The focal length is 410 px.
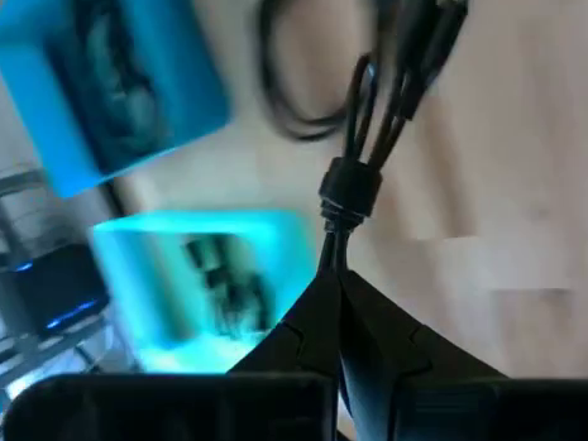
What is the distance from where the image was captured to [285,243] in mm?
314

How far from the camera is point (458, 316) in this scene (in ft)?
0.943

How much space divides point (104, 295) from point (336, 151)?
291.5 cm

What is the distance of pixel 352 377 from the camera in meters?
0.083

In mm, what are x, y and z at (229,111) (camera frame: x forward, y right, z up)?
(342, -54, 90)

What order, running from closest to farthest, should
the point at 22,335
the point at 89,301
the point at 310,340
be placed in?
the point at 310,340 → the point at 22,335 → the point at 89,301

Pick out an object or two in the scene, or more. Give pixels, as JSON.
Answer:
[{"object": "dangling black cable", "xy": [383, 144]}]

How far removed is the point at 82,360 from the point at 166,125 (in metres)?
3.495

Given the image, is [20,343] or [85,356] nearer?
[20,343]

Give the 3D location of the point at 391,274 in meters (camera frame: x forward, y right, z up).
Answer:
(0.310, 0.074, -0.041)

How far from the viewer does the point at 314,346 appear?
6.5 centimetres

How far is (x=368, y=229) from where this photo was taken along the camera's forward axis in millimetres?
307

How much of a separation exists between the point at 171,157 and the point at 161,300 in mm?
192

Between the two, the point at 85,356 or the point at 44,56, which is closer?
the point at 44,56

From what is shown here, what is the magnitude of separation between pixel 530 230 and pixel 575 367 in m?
0.095

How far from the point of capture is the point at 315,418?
0.115 feet

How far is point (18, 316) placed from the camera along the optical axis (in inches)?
97.30

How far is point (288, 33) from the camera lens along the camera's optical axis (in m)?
0.288
